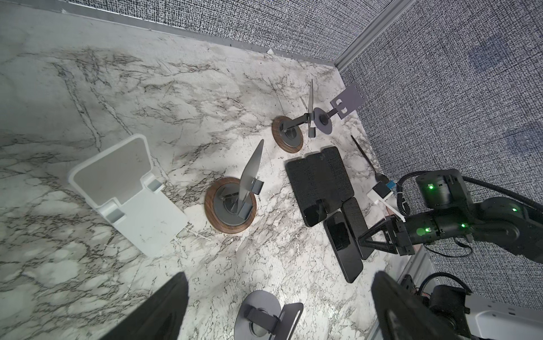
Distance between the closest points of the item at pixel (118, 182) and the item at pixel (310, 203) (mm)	227
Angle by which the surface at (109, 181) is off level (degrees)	78
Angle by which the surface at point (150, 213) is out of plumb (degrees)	89
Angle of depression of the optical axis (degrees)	51
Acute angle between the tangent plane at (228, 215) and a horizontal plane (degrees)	6
